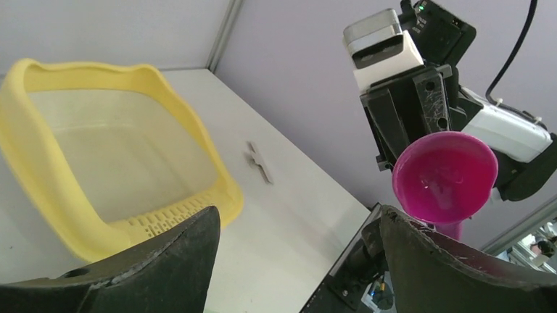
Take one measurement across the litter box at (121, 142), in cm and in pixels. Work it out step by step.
True span ~ 28.1 cm
Edges: (28, 196), (188, 105)
Span in the image = sqrt((188 - 28)**2 + (196 - 105)**2) = 184 px
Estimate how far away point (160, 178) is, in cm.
60.4
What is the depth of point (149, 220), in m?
0.431
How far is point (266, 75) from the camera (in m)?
0.997
